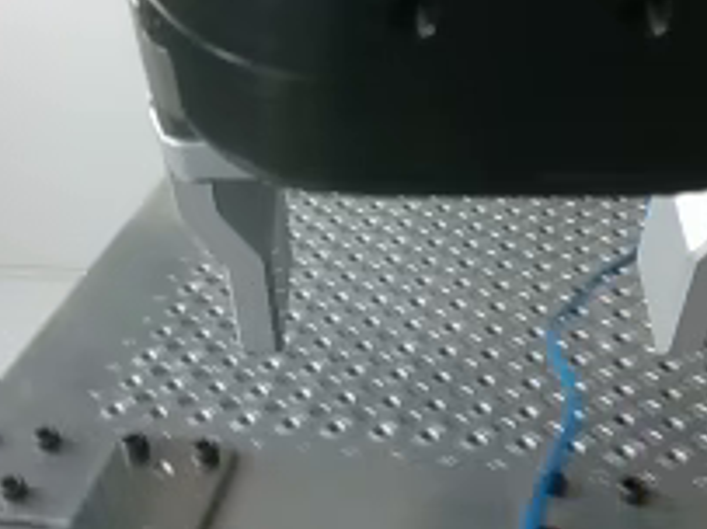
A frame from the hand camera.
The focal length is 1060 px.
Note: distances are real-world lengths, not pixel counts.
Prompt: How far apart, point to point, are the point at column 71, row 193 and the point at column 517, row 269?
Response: ~138 centimetres

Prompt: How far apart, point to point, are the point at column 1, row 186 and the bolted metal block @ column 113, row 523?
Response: ~153 centimetres

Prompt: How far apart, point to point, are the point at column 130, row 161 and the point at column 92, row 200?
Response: ~11 centimetres

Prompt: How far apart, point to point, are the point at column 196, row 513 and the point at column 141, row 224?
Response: ~25 centimetres

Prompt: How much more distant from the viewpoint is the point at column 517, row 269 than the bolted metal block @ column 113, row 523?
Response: About 15 centimetres further away.

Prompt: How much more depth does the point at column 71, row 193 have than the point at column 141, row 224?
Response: Looks like 119 centimetres.

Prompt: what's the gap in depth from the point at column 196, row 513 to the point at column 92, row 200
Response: My estimate is 140 centimetres.

